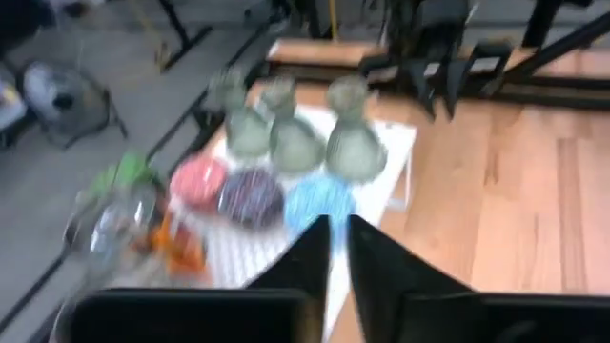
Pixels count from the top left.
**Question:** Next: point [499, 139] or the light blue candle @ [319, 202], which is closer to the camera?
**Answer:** the light blue candle @ [319, 202]

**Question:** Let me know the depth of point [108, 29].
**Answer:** 3681 mm

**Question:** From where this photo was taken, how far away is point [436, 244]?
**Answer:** 424 mm

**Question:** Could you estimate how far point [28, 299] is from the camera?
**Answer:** 1552 mm

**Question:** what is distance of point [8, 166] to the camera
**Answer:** 2319 mm

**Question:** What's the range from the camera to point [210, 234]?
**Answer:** 323 mm

